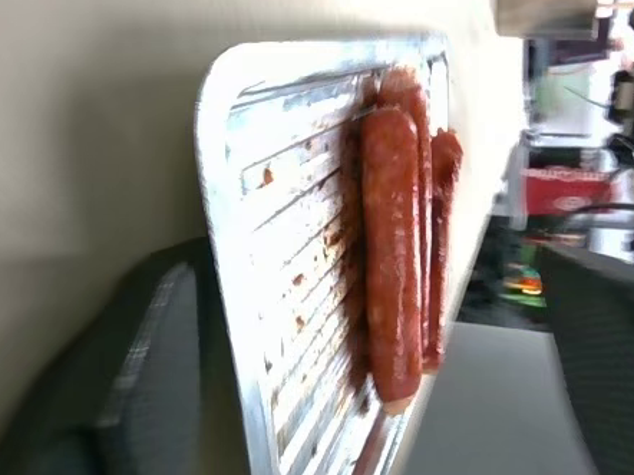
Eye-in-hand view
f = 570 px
Operator: will need to grip the red sausage at <389, 134>, how wide is it
(Unit: centimeters) Answer in JSON.
Robot: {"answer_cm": 1.5}
